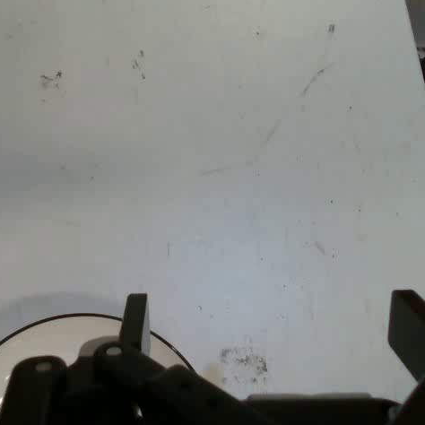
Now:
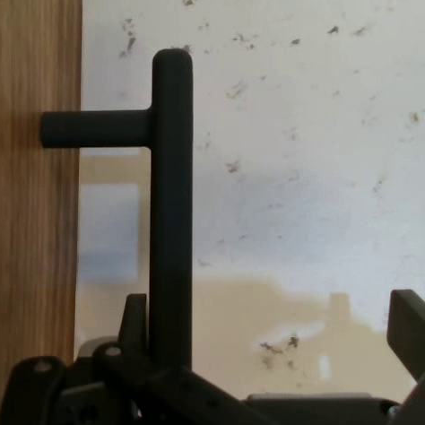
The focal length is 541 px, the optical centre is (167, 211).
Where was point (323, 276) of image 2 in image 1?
[75, 41]
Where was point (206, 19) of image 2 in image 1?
out of view
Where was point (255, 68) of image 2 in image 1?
out of view
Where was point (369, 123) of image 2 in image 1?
out of view
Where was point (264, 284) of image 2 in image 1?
[43, 46]
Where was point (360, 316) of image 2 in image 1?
[94, 60]
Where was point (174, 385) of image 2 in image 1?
on the gripper
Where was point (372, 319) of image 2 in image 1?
[100, 62]
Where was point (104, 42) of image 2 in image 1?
out of view
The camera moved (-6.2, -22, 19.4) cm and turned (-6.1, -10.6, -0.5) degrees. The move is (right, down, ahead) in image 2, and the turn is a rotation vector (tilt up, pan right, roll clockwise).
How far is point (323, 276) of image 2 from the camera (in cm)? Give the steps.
Same point in image 1: (75, 41)
Lens distortion: small
Without the rotation = (75, 41) rotated by (6.1, 10.6, 0.5) degrees = (176, -22)
Shift in y = -22 - 276 = -298 px
Pixels from centre = -22 - 211 = -233 px
Depth = (focal length * move down - pixels from centre * move ahead) / shift = (541 * (-22) - (-233) * 19.4) / (-298) = (-11902 - (-4520.2)) / (-298) = -7381.8 / (-298) = 24.8 cm
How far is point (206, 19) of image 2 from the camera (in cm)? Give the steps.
Same point in image 1: out of view, so can't triangulate
Depth by eye: about 27.0 cm
